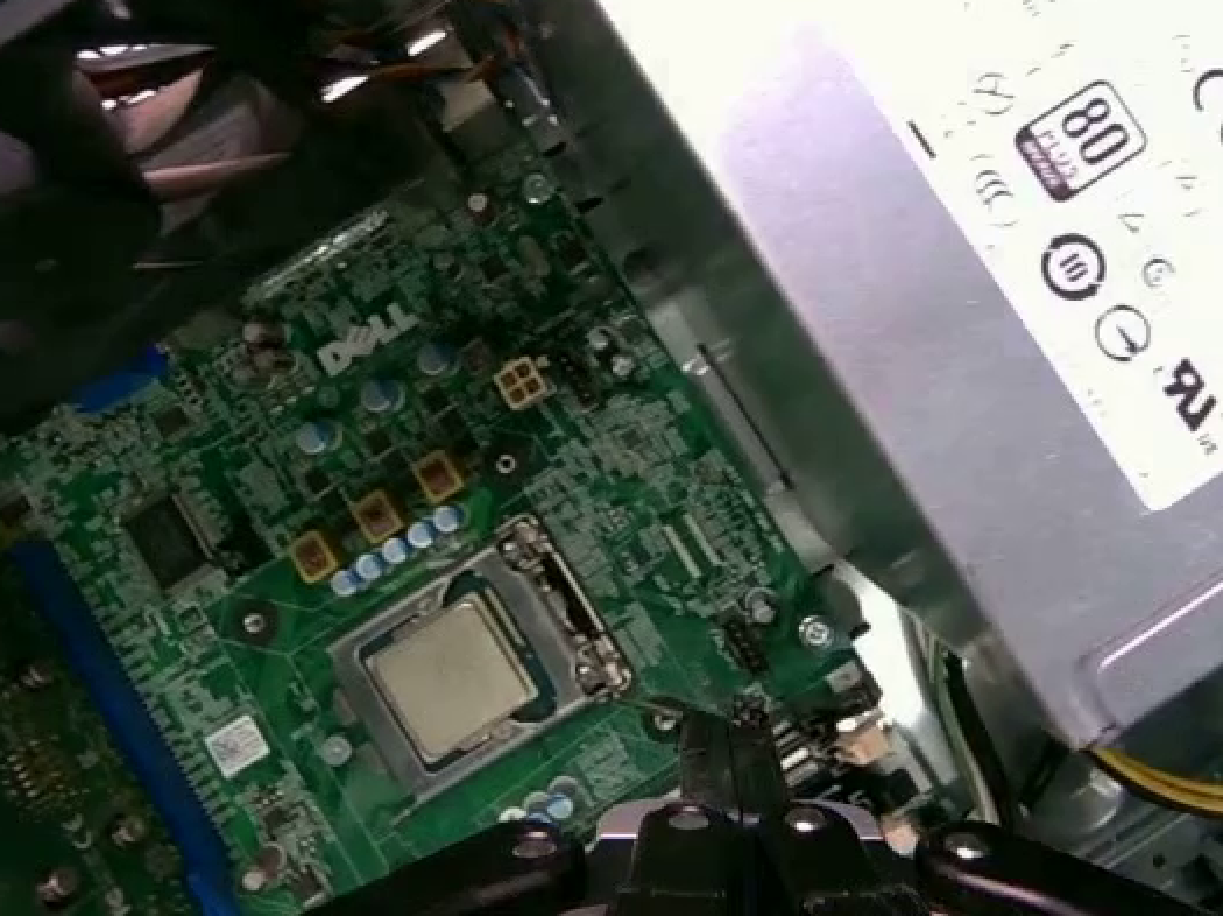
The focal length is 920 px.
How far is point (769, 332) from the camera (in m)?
0.116
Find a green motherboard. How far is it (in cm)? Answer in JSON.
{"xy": [406, 532], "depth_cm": 23.0}
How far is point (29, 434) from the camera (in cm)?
23.4
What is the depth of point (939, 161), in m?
0.094
